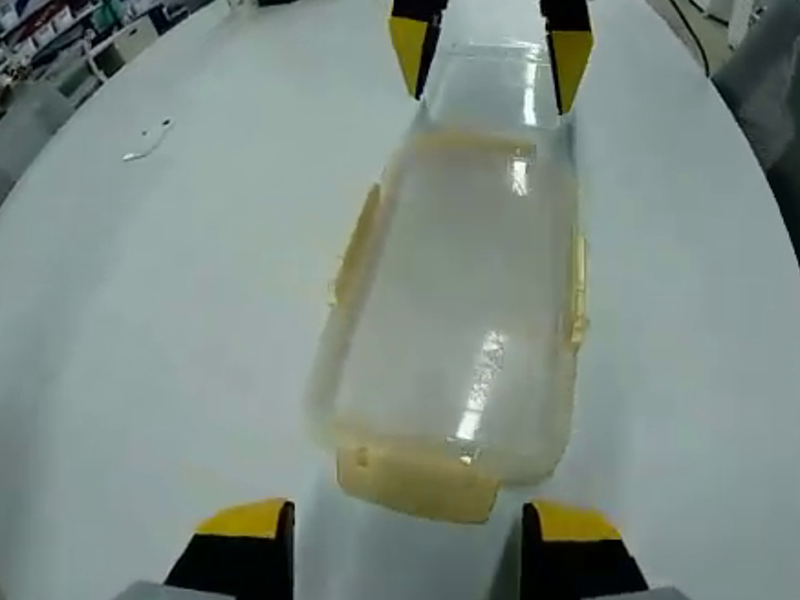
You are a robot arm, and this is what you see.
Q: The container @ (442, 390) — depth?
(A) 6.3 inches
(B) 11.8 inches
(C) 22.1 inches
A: (A)
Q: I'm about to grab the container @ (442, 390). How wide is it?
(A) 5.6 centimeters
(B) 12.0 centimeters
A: (B)
